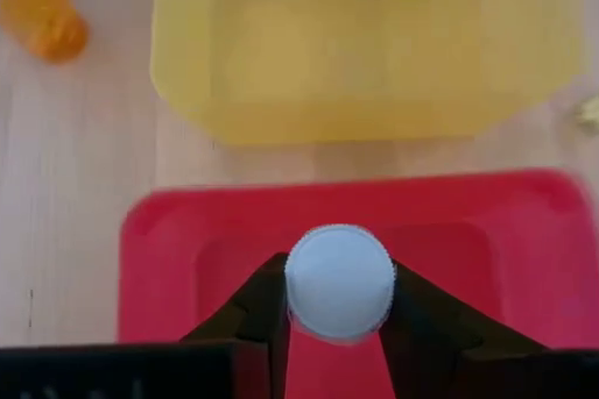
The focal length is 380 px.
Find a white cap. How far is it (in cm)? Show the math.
Pixel: (339, 269)
Opposite edges: (339, 225), (339, 341)
Size in pixels = 341 − 225 = 116 px
True size ≈ 2.7 cm
Depth = focal length × true size ÷ size in pixels = 380 × 2.7 ÷ 116 = 8.8 cm
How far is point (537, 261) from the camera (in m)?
0.182
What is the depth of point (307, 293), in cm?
8.8
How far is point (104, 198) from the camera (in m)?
0.220
